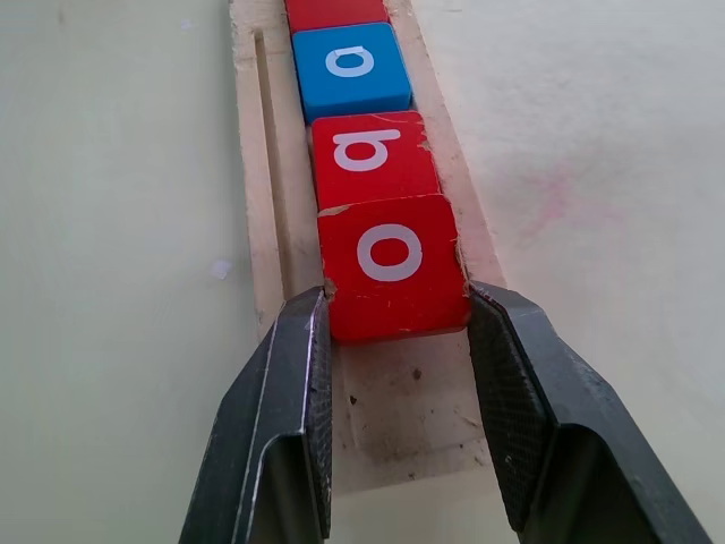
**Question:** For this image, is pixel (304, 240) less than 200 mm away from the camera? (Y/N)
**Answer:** Y

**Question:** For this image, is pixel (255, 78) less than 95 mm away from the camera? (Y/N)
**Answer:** N

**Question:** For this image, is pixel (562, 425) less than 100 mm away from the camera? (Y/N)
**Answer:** Y

